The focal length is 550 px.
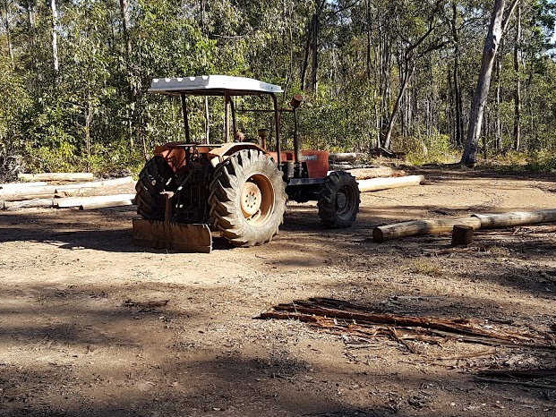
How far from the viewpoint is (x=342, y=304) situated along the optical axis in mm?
5187

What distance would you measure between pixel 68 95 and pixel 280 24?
10764 mm

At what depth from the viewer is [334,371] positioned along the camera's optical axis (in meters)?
3.86

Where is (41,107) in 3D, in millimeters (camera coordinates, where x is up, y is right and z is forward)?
(3238, -7542, 17730)

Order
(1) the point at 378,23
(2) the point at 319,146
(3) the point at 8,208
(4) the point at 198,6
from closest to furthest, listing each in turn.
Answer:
(3) the point at 8,208, (2) the point at 319,146, (4) the point at 198,6, (1) the point at 378,23

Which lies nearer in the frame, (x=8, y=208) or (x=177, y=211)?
(x=177, y=211)

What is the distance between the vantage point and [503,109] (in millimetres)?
50002

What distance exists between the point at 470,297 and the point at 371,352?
1747 mm

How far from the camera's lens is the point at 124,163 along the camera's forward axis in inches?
714

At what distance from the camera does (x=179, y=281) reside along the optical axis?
20.3 feet

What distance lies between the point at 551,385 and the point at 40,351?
11.8 ft

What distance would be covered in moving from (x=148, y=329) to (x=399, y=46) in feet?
118

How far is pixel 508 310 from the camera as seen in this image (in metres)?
5.03

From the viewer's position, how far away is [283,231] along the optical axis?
9251mm

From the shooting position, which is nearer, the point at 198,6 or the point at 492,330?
the point at 492,330

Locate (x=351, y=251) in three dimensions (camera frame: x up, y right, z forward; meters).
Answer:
(-0.58, 1.02, 7.67)

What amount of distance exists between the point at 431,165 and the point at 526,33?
24.5 m

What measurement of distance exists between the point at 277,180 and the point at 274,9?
62.8 feet

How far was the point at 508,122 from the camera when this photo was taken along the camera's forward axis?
177 feet

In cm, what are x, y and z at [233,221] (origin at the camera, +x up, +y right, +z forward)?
(-16, -58, 723)

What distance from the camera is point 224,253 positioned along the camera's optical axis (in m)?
7.45

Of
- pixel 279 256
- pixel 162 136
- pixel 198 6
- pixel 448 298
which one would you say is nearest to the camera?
pixel 448 298

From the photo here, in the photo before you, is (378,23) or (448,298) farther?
(378,23)
